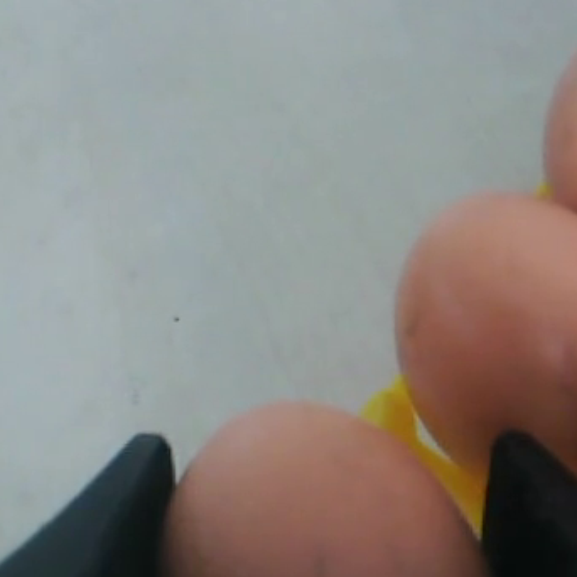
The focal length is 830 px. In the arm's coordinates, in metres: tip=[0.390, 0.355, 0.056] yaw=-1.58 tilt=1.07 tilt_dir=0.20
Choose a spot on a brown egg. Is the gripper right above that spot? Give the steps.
Brown egg: pixel (324, 569)
Spot straight below the gripper: (334, 494)
Offset right in the picture ~ 0.006 m
Offset up in the picture ~ -0.018 m
Picture right, in the arm's axes = (cos(yaw), sin(yaw)) = (cos(-1.58), sin(-1.58)) = (-0.009, -1.000)
Picture up, in the arm's axes = (-sin(yaw), cos(yaw)) = (1.000, -0.009)
Move = offset right * picture right + offset up * picture up = 0.006 * (-0.009, -1.000) + (-0.018) * (1.000, -0.009) = (-0.018, -0.006) m
New position = tip + move = (0.390, 0.355) + (-0.018, -0.006) = (0.372, 0.349) m
Length of the move = sqrt((-0.018)**2 + (-0.006)**2) = 0.019 m
Lined up (within 0.02 m)? 0.019 < 0.02, so yes
